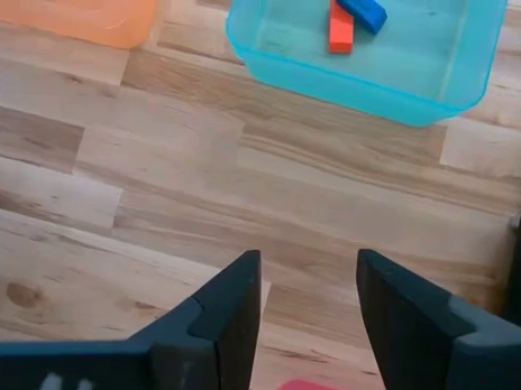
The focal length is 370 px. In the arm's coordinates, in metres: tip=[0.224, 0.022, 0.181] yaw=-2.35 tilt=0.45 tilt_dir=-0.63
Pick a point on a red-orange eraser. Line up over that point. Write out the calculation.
Red-orange eraser: at (339, 28)
Spot straight below the gripper: (309, 244)
Offset right in the picture ≈ 0.027 m
Offset up in the picture ≈ 0.187 m
Picture right, in the arm's axes = (cos(yaw), sin(yaw)) = (cos(-2.35), sin(-2.35)) = (-0.703, -0.711)
Picture up, in the arm's axes = (-sin(yaw), cos(yaw)) = (0.711, -0.703)
Move = offset right * picture right + offset up * picture up = 0.027 * (-0.703, -0.711) + 0.187 * (0.711, -0.703) = (0.114, -0.151) m
Goal = tip + move = (0.224, 0.022) + (0.114, -0.151) = (0.338, -0.129) m
Distance to move = sqrt(0.114^2 + (-0.151)^2) = 0.189 m
Lined up already (within 0.02 m)? 0.189 >= 0.02, so no
